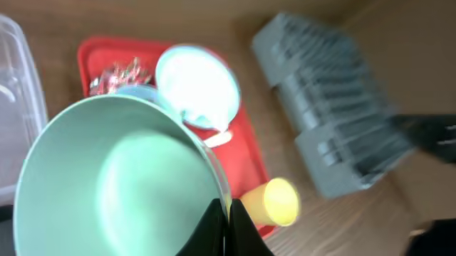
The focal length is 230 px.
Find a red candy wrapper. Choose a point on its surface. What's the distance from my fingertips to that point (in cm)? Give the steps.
Where the fingertips would meet: at (225, 210), depth ≈ 9.5 cm
Red candy wrapper: at (121, 75), depth ≈ 37.6 cm
Forward = object depth − fingertip depth = 37.6 − 9.5 = 28.1 cm
Right of the fingertips ≈ -17.3 cm
Down from the fingertips ≈ -12.0 cm
Total distance = √(forward² + right² + down²) = √(28.1² + (-17.3)² + (-12.0)²) = 35.1 cm
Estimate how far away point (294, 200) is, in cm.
38.6
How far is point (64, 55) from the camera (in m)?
0.354
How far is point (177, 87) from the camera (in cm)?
44.5
